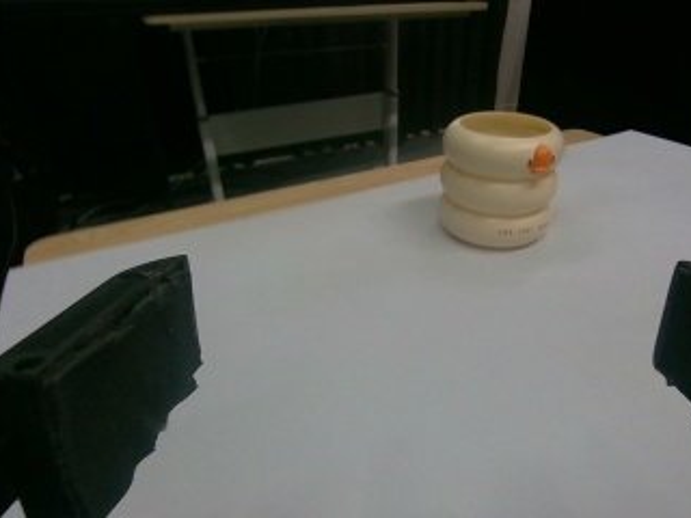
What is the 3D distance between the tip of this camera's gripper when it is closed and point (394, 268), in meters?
0.276

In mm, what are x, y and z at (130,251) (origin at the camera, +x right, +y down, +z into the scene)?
(-189, -7, 431)

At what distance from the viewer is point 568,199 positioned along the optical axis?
19.30 inches

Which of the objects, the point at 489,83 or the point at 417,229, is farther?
the point at 489,83

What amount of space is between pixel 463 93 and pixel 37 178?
2022mm

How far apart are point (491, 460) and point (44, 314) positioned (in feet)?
1.065

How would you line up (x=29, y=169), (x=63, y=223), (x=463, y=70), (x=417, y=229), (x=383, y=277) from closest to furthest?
(x=383, y=277) → (x=417, y=229) → (x=29, y=169) → (x=63, y=223) → (x=463, y=70)

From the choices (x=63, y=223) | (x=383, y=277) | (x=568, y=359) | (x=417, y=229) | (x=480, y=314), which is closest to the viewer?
(x=568, y=359)

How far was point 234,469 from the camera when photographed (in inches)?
9.40

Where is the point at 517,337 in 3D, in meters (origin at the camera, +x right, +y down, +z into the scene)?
(0.116, 0.053, 0.309)

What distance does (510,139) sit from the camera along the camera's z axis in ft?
1.184

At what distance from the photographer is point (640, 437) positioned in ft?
0.780

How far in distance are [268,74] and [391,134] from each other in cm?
57.8

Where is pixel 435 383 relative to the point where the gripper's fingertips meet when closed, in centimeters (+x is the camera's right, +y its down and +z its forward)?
(3.6, 6.7, 16.7)

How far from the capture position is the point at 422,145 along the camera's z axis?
248.6cm

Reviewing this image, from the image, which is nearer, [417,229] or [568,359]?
[568,359]

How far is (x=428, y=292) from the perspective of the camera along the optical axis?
35.8 cm

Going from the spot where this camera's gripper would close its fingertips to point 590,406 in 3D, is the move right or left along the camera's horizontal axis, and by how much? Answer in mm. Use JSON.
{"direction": "right", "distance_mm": 122}

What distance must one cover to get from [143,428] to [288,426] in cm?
19.5

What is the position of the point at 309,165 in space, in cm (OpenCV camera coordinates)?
(-16.8, -45.9, 231.4)

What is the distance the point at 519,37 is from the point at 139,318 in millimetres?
2900

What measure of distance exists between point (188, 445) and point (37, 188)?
1.722m

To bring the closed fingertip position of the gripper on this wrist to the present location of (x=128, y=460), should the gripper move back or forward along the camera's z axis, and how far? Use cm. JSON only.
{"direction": "back", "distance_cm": 4.1}

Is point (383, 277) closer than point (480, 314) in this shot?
No

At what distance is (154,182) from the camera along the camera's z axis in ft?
5.707

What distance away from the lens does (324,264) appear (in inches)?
15.70

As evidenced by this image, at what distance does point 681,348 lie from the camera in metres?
0.078
